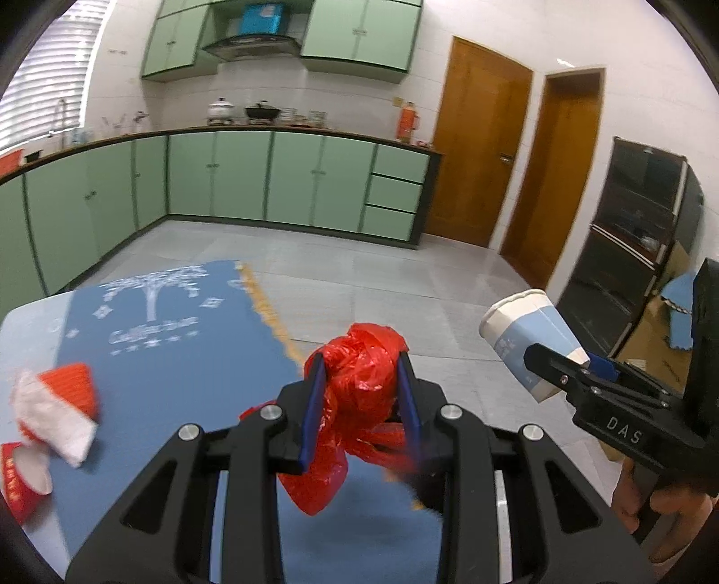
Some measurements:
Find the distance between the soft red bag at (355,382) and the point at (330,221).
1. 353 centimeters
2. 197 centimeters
2. 197 centimeters
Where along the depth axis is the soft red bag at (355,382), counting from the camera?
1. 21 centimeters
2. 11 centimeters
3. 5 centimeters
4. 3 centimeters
2. 11 centimeters
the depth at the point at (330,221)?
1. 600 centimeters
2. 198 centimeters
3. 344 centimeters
2. 198 centimeters
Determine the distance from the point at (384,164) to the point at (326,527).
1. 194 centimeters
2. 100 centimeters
1. 194 centimeters
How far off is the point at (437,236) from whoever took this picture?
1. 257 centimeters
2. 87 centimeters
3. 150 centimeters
1. 257 centimeters
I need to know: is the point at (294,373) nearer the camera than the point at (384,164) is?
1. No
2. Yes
2. Yes
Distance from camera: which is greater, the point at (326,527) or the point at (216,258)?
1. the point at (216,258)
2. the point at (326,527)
1. the point at (216,258)
